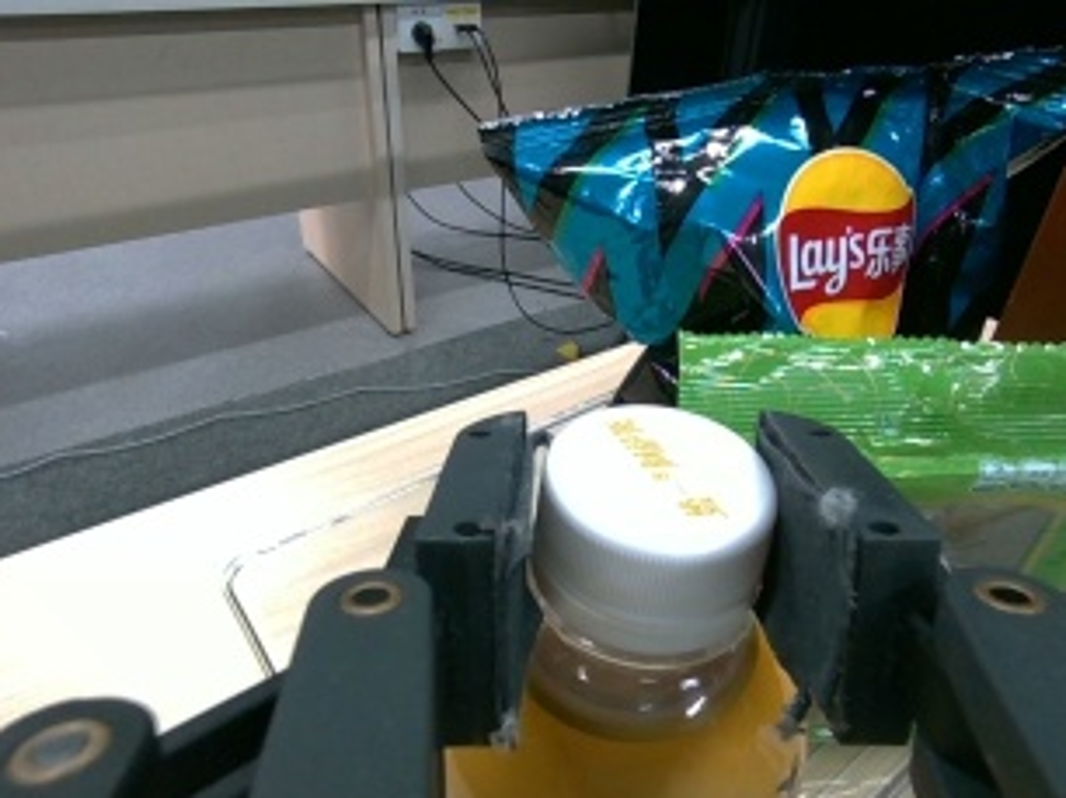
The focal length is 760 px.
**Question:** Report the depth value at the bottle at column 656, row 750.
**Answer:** The range from the camera to the bottle at column 656, row 750 is 0.085 meters.

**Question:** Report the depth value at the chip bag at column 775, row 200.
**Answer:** The range from the camera to the chip bag at column 775, row 200 is 0.193 meters.

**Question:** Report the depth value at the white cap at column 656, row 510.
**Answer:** The range from the camera to the white cap at column 656, row 510 is 0.083 meters.

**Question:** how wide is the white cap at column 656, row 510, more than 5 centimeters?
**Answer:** No.

